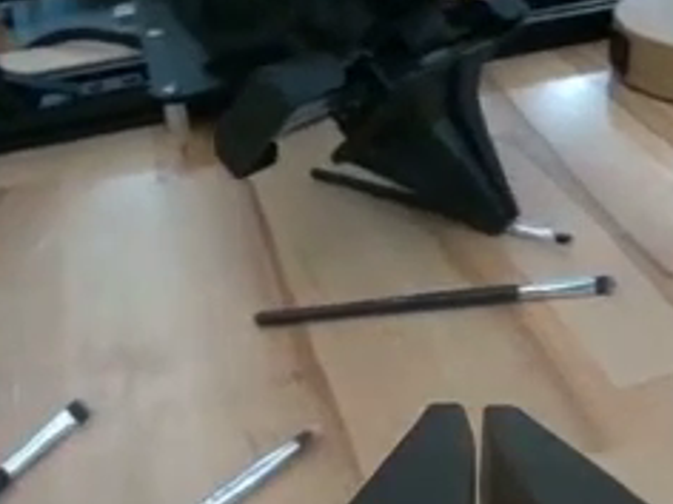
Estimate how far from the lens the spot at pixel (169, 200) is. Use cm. 46.5cm
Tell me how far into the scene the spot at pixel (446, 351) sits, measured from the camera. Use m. 0.339m
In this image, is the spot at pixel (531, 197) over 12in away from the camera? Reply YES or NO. YES
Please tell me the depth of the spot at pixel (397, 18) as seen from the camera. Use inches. 15.3in
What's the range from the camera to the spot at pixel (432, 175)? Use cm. 40.2cm
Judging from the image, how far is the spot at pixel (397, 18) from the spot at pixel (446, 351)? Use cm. 14.3cm
